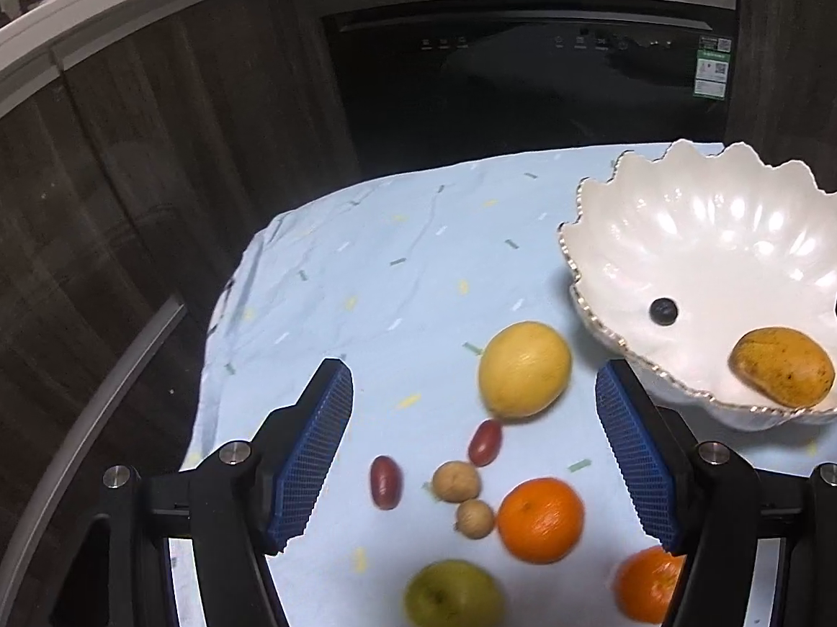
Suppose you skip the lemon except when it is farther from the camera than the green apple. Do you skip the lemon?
no
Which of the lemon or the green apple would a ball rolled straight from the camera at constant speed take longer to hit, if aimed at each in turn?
the lemon
